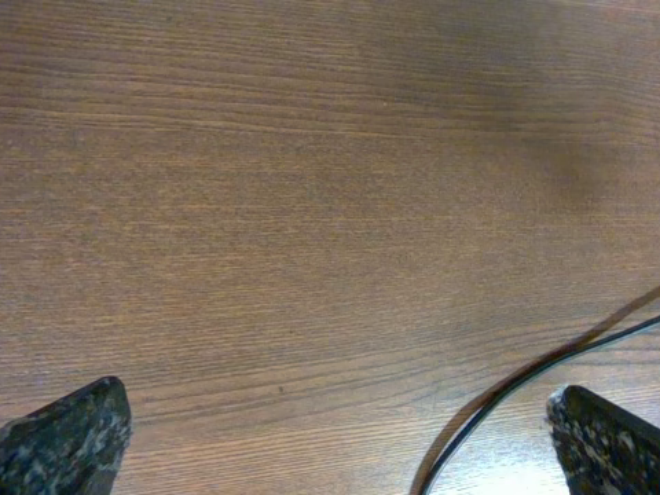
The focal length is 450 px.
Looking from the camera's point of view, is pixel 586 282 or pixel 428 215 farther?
pixel 586 282

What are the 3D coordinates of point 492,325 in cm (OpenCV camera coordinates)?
(10.8, 5.2, 29.1)

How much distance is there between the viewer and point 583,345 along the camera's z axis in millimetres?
304

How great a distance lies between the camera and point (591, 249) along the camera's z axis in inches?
12.29

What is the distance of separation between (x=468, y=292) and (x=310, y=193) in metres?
0.121

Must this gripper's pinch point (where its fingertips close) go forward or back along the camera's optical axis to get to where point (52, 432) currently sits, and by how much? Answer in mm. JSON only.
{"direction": "back", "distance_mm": 24}

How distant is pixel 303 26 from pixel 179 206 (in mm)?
137

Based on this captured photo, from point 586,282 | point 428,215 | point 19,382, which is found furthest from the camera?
point 586,282

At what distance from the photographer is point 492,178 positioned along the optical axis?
30.0 cm

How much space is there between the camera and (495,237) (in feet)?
0.975

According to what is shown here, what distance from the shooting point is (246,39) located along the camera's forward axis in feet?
0.898

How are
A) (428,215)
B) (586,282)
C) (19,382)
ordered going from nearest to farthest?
(19,382) → (428,215) → (586,282)

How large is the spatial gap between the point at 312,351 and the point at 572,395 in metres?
0.189

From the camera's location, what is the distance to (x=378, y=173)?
0.932 feet

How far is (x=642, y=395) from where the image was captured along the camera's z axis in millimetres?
311

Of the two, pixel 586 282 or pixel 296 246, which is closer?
pixel 296 246

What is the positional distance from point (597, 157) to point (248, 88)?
0.832 ft

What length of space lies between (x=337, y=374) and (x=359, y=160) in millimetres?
133

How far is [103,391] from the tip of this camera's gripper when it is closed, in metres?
0.048

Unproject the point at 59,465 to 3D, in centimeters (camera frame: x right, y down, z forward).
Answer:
(-4.3, 3.5, 7.3)

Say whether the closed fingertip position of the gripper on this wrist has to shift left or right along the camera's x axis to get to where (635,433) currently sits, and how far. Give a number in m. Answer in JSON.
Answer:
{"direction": "right", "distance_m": 0.047}

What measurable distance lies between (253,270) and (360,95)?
0.426 ft

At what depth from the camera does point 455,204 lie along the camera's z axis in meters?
0.293

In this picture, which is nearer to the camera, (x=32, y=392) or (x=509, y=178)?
(x=32, y=392)

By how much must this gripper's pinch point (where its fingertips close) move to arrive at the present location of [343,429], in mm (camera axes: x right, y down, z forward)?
(4, 75, 171)

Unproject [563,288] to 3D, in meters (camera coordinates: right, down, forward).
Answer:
(0.164, 0.028, 0.305)

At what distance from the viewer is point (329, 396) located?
10.48 inches
